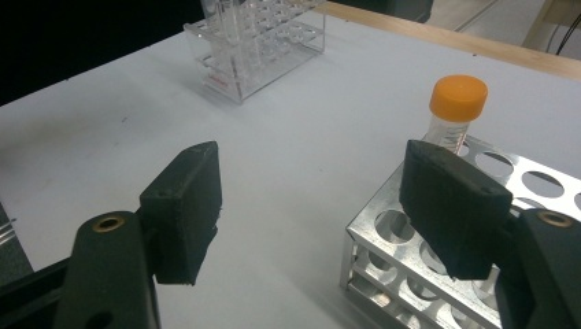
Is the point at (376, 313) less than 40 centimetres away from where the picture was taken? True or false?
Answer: true
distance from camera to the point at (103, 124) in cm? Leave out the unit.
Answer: 33.4
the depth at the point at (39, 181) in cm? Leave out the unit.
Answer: 28.0
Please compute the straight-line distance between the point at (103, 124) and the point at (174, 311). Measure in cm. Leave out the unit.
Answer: 24.1
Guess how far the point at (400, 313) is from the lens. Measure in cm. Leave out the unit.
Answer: 17.2
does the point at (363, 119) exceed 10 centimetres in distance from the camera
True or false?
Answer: true
